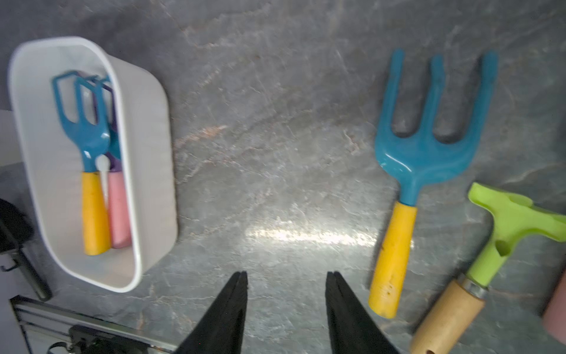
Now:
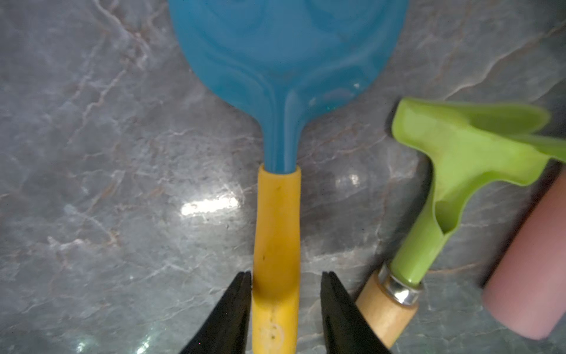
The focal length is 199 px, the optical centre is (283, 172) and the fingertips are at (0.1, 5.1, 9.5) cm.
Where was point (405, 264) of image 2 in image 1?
[476, 271]
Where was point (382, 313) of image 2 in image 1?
[460, 300]
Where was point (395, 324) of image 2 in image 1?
[469, 308]
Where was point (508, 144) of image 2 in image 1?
[545, 216]
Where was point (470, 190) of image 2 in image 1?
[520, 236]
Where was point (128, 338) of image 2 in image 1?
[285, 287]
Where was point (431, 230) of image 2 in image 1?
[492, 253]
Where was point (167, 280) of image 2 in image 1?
[324, 254]
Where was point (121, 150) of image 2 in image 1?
[329, 184]
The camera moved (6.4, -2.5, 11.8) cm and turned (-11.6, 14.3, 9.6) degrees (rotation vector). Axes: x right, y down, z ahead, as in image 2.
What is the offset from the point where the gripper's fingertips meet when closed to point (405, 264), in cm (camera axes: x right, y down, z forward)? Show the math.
In image 1: (476, 271)
Lens distortion: small
Corrected for the turn = (476, 271) rotated by (11.6, -14.3, -9.6) degrees = (397, 191)
Parallax in y = 191 - 264 = -73 px
Pixels from centre = 191 - 172 = 19 px
Depth = (focal length × move down - pixels from centre × move ahead) / parallax = (199 × (-2.5) - 19 × 11.8) / (-73) = (-497.5 - 224.2) / (-73) = -721.7 / (-73) = 9.9 cm
Right of the camera ≈ 6.1 cm
Down from the camera ≈ 4.3 cm
Offset = (right, down, depth) - fingertips = (6.1, 4.3, 9.9) - (0.1, 5.1, 9.5) = (6.0, -0.8, 0.4) cm
Between the fingers? no
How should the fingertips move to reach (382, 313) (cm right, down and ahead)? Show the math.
In image 1: (460, 300)
Lens distortion: small
Corrected for the turn = (460, 300) rotated by (11.6, -14.3, -9.6) degrees = (387, 214)
Parallax in y = 214 - 313 = -99 px
Pixels from centre = 214 - 172 = 42 px
Depth = (focal length × move down - pixels from centre × move ahead) / parallax = (199 × (-2.5) - 42 × 11.8) / (-99) = (-497.5 - 495.6) / (-99) = -993.1 / (-99) = 10.0 cm
Right of the camera ≈ 5.0 cm
Down from the camera ≈ 6.6 cm
Offset = (right, down, depth) - fingertips = (5.0, 6.6, 10.0) - (0.1, 5.1, 9.5) = (4.9, 1.5, 0.5) cm
Between the fingers? maybe
